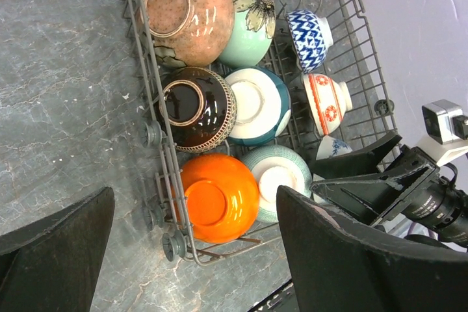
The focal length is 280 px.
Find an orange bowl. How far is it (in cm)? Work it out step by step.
Location: (220, 188)
Edges: (214, 153), (230, 239)
Size in the image = √((230 - 214)² + (239 - 153)²) = 87 px
Physical size ≈ 10.4 cm
Depth = focal length × physical size / size in the image = 280 × 10.4 / 87 = 33.5 cm
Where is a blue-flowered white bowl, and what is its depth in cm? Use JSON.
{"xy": [309, 26], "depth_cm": 44.4}
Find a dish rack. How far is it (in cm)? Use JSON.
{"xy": [364, 127], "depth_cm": 61.0}
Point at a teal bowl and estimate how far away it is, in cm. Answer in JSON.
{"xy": [249, 42], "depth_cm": 36.2}
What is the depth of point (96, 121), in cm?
35.6
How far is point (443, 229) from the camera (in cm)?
33.4
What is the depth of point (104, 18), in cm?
38.3
